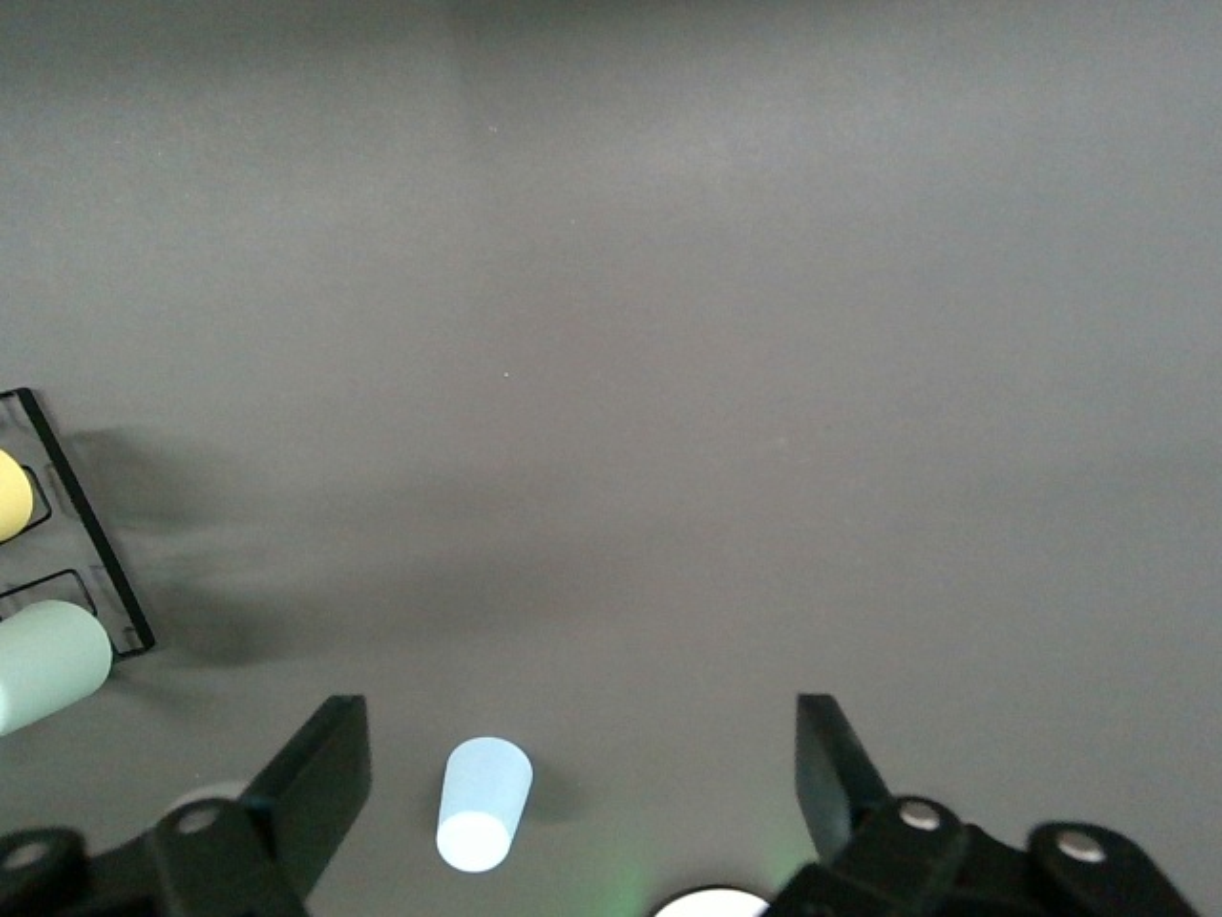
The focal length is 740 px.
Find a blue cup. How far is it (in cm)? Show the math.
Location: (480, 801)
Opposite edges: (464, 872), (498, 739)
Apparent span = √((498 − 464)² + (872 − 739)²) = 137 px
Physical span ≈ 10.7 cm
Distance = focal length × physical span / apparent span = 740 × 10.7 / 137 = 57.8 cm
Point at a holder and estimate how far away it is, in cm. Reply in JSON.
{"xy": [79, 524], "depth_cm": 58.3}
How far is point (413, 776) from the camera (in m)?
0.65
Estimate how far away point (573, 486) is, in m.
0.58
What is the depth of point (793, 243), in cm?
53.6
